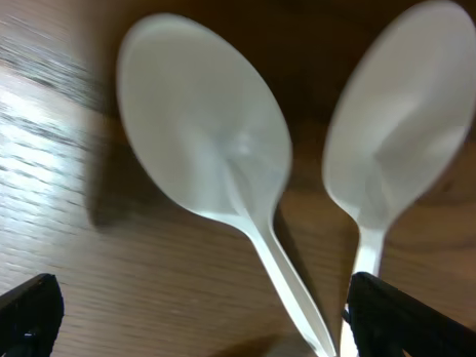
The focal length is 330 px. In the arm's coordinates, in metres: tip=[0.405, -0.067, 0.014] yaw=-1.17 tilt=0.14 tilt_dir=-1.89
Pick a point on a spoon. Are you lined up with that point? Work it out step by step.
Spoon: pixel (407, 104)
Spot straight below the gripper: (190, 241)
Error right in the picture: about 0.059 m
Error up in the picture: about 0.050 m
Picture right, in the arm's axes = (cos(yaw), sin(yaw)) = (cos(-1.17), sin(-1.17)) = (0.390, -0.921)
Picture up, in the arm's axes = (-sin(yaw), cos(yaw)) = (0.921, 0.390)
Move = error right * picture right + error up * picture up = 0.059 * (0.390, -0.921) + 0.050 * (0.921, 0.390) = (0.069, -0.035) m
Target = tip + move = (0.405, -0.067) + (0.069, -0.035) = (0.474, -0.102) m
Distance to move = sqrt(0.069^2 + (-0.035)^2) = 0.077 m
Lined up (within 0.02 m)? 0.077 >= 0.02, so no
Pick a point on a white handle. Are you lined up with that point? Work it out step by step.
White handle: pixel (300, 306)
Spot straight below the gripper: (190, 241)
Error right in the picture: about 0.044 m
Error up in the picture: about -0.034 m
Picture right, in the arm's axes = (cos(yaw), sin(yaw)) = (cos(-1.17), sin(-1.17)) = (0.390, -0.921)
Picture up, in the arm's axes = (-sin(yaw), cos(yaw)) = (0.921, 0.390)
Move = error right * picture right + error up * picture up = 0.044 * (0.390, -0.921) + (-0.034) * (0.921, 0.390) = (-0.014, -0.054) m
Target = tip + move = (0.405, -0.067) + (-0.014, -0.054) = (0.391, -0.121) m
Distance to move = sqrt((-0.014)^2 + (-0.054)^2) = 0.056 m
Lined up (within 0.02 m)? 0.056 >= 0.02, so no
